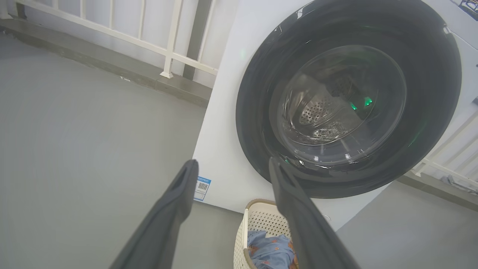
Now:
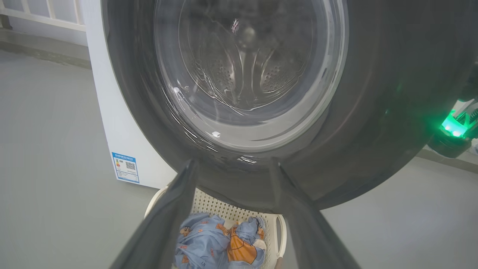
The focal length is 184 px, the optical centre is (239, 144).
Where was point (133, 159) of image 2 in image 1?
[209, 181]
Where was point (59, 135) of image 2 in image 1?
[109, 146]
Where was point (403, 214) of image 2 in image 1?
[398, 234]
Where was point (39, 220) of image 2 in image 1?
[120, 237]
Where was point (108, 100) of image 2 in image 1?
[211, 133]
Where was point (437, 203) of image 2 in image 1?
[420, 225]
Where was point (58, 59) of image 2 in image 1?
[85, 60]
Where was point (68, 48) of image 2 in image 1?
[94, 49]
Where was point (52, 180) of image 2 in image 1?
[119, 195]
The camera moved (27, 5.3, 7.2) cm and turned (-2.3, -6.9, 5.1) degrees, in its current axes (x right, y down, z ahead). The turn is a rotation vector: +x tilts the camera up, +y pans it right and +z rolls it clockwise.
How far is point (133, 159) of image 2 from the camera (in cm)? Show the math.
Same point in image 1: (209, 181)
Lens distortion: small
Corrected for the turn = (209, 181) rotated by (2.3, 6.9, -5.1) degrees = (235, 174)
Parallax in x = 235 − 133 = 102 px
Pixels from centre = 235 − 239 = -4 px
Depth = (focal length × move right − pixels from centre × move ahead) ÷ parallax = (184 × 27 − (-4) × 7.2) ÷ 102 = (4968 − (-28.8)) ÷ 102 = 4996.8 ÷ 102 = 49.0 cm
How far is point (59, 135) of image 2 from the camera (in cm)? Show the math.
Same point in image 1: (109, 146)
Lens distortion: too large to triangulate
Depth by eye ≈ 65.8 cm
